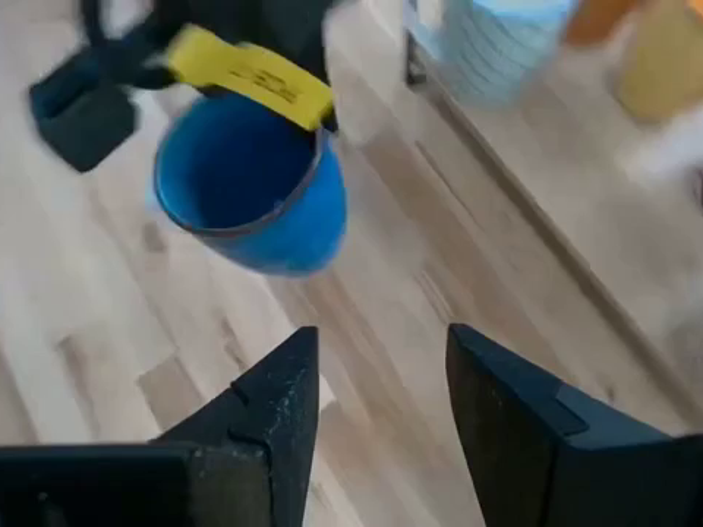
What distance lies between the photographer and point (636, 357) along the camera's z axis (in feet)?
1.228

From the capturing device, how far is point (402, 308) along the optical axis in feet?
1.281

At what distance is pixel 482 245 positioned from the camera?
1.317ft

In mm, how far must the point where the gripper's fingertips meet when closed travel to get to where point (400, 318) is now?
282

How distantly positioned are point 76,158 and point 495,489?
165 millimetres

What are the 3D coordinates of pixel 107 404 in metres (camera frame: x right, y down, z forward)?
(-0.198, 0.114, 0.378)

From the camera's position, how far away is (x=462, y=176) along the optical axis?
0.418m

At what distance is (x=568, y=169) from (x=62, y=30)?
501 millimetres

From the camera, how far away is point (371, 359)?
1.249 feet

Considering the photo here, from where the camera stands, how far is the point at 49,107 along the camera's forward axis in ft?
0.542

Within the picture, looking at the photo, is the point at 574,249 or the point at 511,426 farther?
the point at 574,249

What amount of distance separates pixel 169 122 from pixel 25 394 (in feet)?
0.874

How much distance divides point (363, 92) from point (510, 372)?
403 millimetres

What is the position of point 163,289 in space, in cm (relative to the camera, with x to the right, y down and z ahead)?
(-16.1, 2.2, 40.1)

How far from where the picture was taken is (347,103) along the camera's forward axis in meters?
0.440

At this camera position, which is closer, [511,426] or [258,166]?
[511,426]

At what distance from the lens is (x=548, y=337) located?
0.380 meters

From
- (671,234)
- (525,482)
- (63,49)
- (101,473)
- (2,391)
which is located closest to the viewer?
(101,473)

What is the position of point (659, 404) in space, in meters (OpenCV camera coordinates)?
(0.236, 0.108, 0.365)

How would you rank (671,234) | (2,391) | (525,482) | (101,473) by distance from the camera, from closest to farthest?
(101,473)
(525,482)
(671,234)
(2,391)

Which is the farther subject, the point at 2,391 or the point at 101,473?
the point at 2,391

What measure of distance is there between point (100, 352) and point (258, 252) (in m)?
0.243

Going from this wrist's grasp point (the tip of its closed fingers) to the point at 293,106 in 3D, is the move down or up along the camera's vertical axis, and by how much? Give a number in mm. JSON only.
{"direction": "up", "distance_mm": 88}

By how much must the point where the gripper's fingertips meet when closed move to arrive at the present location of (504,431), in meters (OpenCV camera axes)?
(0.016, 0.008, -0.033)

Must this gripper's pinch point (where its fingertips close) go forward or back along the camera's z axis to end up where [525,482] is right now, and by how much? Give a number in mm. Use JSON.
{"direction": "back", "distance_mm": 39}

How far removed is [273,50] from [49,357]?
34.0cm

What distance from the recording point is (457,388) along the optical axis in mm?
98
